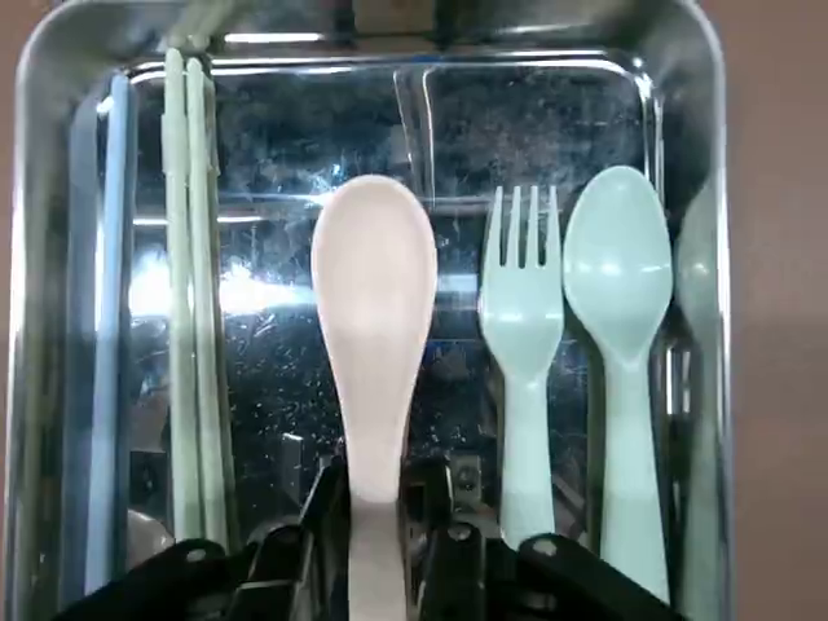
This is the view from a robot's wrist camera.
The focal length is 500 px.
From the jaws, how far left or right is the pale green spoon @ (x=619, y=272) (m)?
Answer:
0.069 to the right
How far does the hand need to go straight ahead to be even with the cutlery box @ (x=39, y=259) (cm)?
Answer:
0.6
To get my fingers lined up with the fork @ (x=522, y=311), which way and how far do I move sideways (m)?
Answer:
0.041 to the right
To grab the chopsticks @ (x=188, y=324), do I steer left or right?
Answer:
left
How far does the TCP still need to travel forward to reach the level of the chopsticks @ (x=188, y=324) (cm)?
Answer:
1.3
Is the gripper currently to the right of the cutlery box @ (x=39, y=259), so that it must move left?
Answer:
yes
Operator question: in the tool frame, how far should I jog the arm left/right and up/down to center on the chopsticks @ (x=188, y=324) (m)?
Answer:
0.066 to the left, 0.050 up
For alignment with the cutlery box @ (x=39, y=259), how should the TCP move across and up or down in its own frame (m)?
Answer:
0.108 to the left, 0.071 up
